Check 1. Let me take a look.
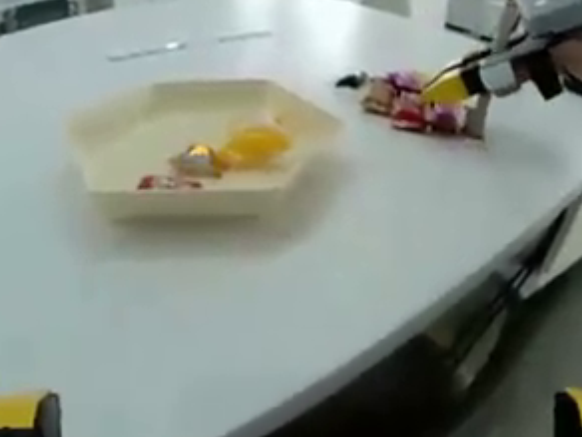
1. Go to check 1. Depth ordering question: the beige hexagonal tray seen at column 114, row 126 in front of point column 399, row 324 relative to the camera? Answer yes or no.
No
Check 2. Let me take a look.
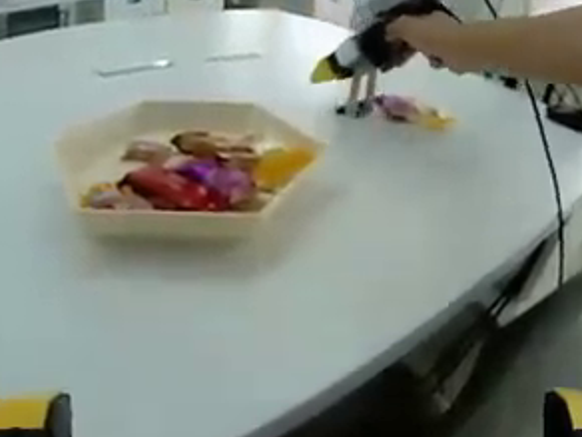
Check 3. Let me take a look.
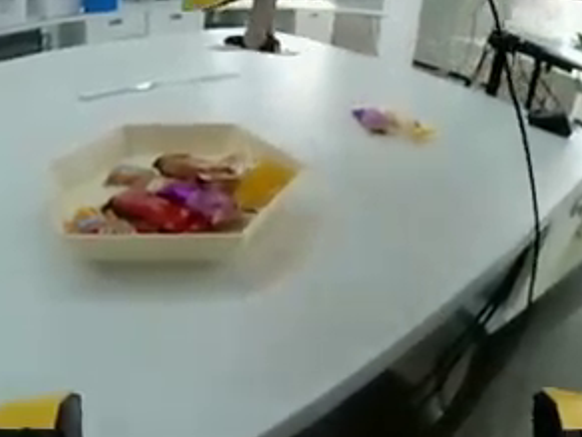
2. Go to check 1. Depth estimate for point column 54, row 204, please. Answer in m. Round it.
Depth: 0.28 metres.
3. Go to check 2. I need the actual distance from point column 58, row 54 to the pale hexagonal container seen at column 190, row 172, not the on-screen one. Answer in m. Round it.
Somewhere around 0.62 metres.
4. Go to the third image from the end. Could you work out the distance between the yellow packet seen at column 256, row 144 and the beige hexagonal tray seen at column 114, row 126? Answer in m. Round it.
Just about 0.13 metres.
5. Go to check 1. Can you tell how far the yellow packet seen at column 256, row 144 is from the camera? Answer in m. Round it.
Roughly 0.31 metres from the viewpoint.
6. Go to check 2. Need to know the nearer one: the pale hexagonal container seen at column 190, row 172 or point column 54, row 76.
The pale hexagonal container seen at column 190, row 172 sits closer.
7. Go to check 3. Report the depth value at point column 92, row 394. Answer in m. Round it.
Close to 0.18 metres.
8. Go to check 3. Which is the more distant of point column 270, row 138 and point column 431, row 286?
Looks like point column 270, row 138.
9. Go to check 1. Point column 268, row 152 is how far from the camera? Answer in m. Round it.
The depth is 0.31 metres.
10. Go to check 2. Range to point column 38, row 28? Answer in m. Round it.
Depth: 2.66 metres.
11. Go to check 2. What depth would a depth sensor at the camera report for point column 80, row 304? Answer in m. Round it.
Point column 80, row 304 sits about 0.21 metres away.
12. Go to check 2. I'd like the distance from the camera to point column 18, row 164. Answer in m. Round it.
Roughly 0.34 metres.
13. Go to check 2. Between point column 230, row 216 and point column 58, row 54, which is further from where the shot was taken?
Point column 58, row 54 is deeper.
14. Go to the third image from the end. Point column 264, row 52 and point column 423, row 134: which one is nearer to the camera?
Point column 423, row 134 is nearer the lens.
